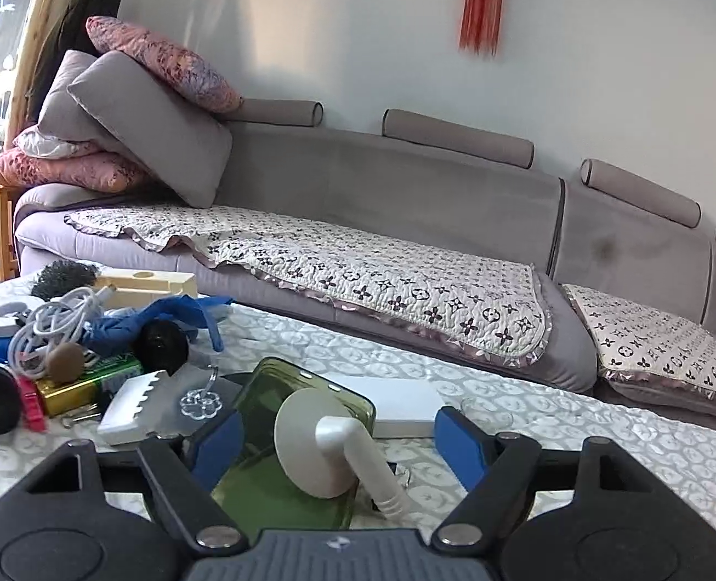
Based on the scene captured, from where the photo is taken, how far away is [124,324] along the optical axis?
0.660 ft

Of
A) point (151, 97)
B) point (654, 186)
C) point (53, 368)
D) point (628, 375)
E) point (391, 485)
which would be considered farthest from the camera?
point (654, 186)

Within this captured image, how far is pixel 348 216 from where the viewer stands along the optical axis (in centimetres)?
117.8

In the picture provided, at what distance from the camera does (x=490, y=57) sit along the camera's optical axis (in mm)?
1050

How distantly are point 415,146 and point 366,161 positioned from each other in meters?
0.15

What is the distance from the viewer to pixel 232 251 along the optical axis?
67.2cm

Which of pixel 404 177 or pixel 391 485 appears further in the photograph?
pixel 404 177

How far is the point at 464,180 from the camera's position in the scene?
108.9 cm

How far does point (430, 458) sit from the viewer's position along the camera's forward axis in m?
0.19

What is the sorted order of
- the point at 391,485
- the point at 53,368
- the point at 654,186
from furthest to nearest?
1. the point at 654,186
2. the point at 53,368
3. the point at 391,485

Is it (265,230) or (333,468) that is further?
(265,230)

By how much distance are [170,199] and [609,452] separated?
122.4cm

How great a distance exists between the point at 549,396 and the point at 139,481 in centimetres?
26.7

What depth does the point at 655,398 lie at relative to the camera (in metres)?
0.53

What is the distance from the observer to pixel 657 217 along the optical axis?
0.98 meters

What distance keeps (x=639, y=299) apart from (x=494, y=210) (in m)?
0.52

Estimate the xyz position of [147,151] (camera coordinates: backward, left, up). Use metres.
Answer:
(-0.907, 0.531, 0.368)

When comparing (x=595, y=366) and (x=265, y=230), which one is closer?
(x=595, y=366)

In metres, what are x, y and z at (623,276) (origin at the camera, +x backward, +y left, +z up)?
(-1.021, -0.779, 0.057)

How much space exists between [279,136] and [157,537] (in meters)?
1.26

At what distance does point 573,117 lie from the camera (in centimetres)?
103.5

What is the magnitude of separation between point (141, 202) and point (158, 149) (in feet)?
0.54

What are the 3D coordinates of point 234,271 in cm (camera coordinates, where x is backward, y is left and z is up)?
(-64.2, 19.8, 3.2)
